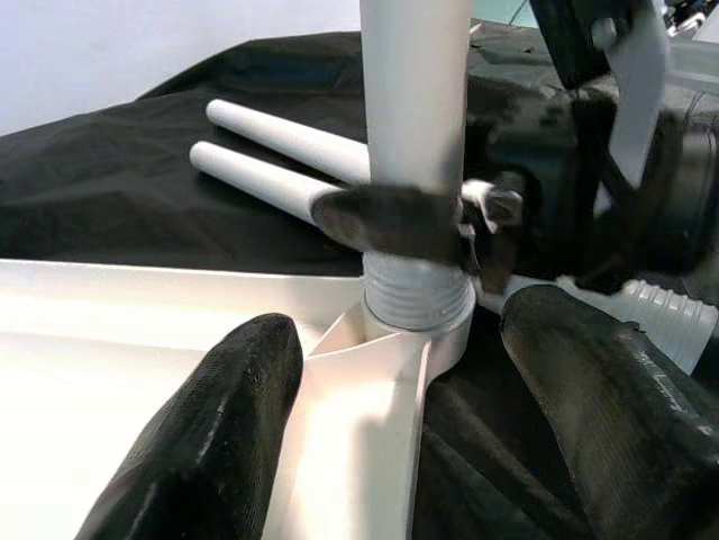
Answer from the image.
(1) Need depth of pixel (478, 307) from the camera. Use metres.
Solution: 0.237 m
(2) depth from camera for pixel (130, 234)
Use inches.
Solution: 11.3 in
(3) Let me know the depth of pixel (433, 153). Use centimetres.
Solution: 15.4 cm
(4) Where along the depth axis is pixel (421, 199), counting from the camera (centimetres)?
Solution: 15.8 cm
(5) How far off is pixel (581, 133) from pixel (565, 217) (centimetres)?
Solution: 2.6 cm
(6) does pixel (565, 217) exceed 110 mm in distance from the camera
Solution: Yes
